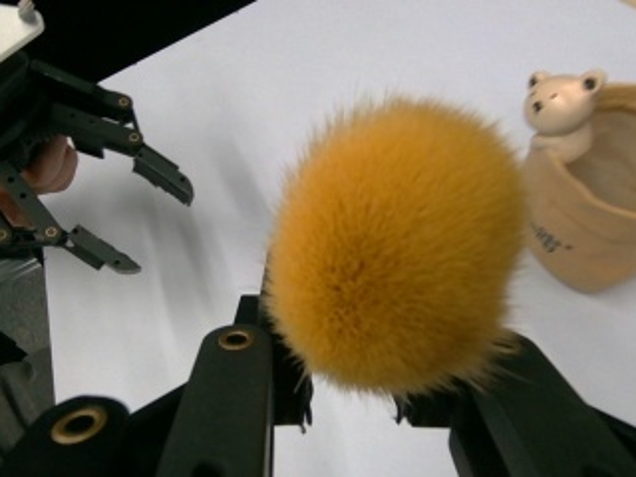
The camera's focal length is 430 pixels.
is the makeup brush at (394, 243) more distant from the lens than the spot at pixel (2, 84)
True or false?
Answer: false
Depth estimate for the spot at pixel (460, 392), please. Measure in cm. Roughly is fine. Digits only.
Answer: 7
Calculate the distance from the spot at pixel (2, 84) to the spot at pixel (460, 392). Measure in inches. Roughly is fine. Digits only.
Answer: 10
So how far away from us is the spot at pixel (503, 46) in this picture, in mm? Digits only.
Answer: 344
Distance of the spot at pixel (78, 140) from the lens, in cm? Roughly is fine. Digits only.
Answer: 24
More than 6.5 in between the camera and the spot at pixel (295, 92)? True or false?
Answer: true
